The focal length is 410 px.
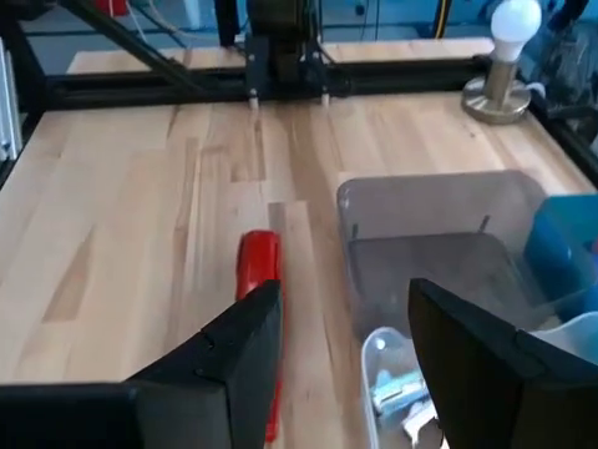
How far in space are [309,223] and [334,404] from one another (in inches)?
7.74

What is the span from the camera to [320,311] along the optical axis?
1.245 ft

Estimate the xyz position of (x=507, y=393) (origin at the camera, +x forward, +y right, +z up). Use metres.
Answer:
(0.061, 0.032, -0.026)

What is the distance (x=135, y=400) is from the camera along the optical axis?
0.115ft

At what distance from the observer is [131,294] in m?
0.392

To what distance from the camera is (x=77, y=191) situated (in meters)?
0.487

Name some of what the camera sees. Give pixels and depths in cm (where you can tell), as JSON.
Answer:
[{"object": "blue tray", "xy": [574, 250], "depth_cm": 33.3}, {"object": "small metal stapler remover", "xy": [395, 387], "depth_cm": 30.5}, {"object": "clear plastic bin", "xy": [441, 236]}, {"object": "stand", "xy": [498, 85], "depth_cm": 56.4}, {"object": "red stapler", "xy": [258, 267], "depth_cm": 35.1}, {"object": "wooden tabletop", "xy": [118, 212], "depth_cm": 46.4}]

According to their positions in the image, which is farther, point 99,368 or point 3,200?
point 3,200

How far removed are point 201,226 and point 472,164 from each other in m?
0.355

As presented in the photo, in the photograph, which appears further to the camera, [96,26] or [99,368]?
[96,26]

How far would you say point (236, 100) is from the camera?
616 millimetres

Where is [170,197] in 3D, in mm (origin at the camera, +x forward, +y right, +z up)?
(480, -152, 32)

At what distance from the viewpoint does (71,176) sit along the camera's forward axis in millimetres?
504

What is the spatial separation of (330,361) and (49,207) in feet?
1.195

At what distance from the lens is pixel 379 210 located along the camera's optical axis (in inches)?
15.88

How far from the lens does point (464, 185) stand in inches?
15.46

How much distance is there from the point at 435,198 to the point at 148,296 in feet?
0.980

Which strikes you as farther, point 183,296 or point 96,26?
point 96,26
